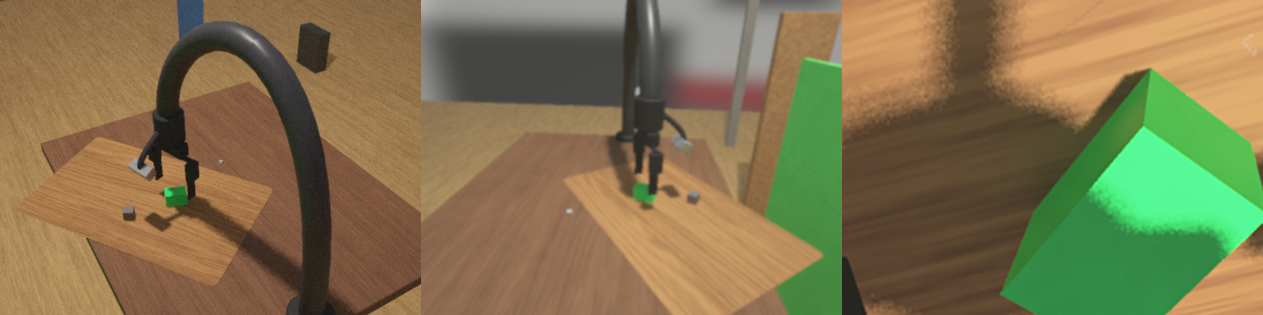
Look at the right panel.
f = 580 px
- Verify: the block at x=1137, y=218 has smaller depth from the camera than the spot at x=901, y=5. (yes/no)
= Yes.
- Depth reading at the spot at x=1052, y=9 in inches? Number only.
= 5.1
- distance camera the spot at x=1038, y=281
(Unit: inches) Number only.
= 4.9
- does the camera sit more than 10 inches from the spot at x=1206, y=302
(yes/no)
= No.
